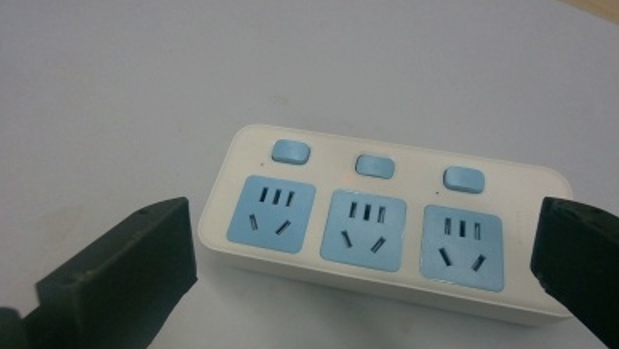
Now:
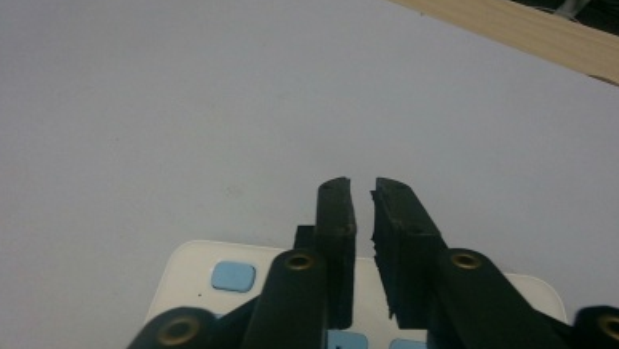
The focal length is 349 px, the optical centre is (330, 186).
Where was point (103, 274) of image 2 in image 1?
[165, 158]
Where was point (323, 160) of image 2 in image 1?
[362, 79]
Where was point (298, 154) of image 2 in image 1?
[338, 72]
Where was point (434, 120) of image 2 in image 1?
[464, 52]
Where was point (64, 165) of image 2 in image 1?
[123, 69]
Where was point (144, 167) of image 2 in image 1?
[197, 75]
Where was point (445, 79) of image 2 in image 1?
[476, 17]
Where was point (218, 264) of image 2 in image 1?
[277, 142]
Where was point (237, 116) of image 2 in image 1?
[282, 37]
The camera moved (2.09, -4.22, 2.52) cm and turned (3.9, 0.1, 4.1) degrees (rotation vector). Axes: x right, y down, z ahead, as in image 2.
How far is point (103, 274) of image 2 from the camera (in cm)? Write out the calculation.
In image 1: (165, 158)
Lens distortion: small
Without the rotation = (165, 158) rotated by (-3.9, -0.1, -4.1) degrees = (164, 194)
Disparity in y = 194 − 274 = -80 px
Pixels from centre = 194 − 186 = 8 px
Depth = (focal length × move down − pixels from centre × move ahead) ÷ disparity = (349 × (-4.22) − 8 × 2.52) ÷ (-80) = (-1472.78 − 20.16) ÷ (-80) = -1492.94 ÷ (-80) = 18.7 cm
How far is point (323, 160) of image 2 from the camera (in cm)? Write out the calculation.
In image 1: (362, 79)
Lens distortion: small
Without the rotation = (362, 79) rotated by (-3.9, -0.1, -4.1) degrees = (354, 103)
Disparity in y = 103 − 160 = -57 px
Pixels from centre = 103 − 186 = -83 px
Depth = (focal length × move down − pixels from centre × move ahead) ÷ disparity = (349 × (-4.22) − (-83) × 2.52) ÷ (-57) = (-1472.78 − (-209.16)) ÷ (-57) = -1263.62 ÷ (-57) = 22.2 cm
